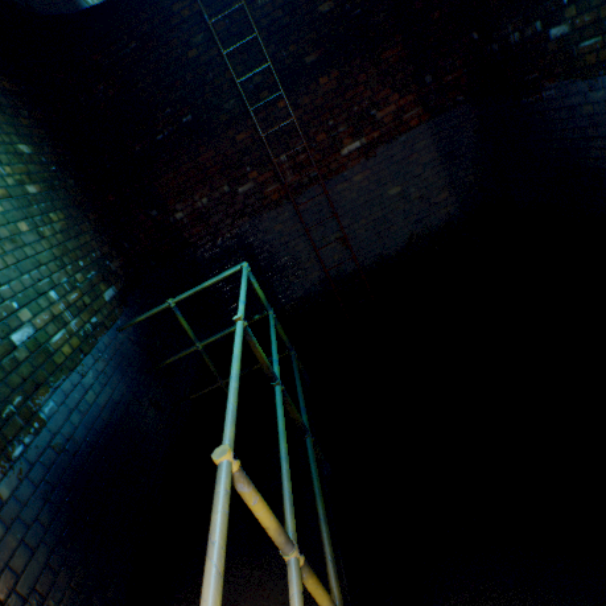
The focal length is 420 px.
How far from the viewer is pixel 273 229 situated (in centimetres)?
590

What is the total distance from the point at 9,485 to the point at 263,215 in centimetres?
442

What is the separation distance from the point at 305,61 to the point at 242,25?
0.82m

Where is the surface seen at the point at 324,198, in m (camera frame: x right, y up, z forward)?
(0.27, 1.38, 5.84)

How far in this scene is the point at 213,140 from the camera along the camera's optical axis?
5461mm

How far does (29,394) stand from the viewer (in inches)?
99.4

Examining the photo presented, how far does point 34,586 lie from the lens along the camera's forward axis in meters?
1.93

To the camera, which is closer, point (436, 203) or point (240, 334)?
point (240, 334)

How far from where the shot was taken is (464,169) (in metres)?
5.80

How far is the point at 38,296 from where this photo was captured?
10.1 feet

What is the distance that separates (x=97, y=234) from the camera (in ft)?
14.8

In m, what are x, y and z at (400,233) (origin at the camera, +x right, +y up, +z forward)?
(1.35, 0.95, 6.10)

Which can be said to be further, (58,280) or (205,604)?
(58,280)

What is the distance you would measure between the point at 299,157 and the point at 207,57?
1.55m

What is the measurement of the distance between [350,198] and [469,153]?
1.57 metres

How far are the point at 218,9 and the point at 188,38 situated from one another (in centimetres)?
46

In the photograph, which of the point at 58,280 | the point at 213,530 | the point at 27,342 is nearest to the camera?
the point at 213,530

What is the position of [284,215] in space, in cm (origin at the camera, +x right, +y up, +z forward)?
(-27, 116, 585)

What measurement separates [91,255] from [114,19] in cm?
284

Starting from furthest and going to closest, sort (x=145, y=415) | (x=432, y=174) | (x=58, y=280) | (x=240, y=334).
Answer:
1. (x=432, y=174)
2. (x=145, y=415)
3. (x=58, y=280)
4. (x=240, y=334)

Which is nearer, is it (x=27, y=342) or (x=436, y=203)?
(x=27, y=342)

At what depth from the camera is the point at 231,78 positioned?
5.27m

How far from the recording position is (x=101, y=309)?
12.6ft
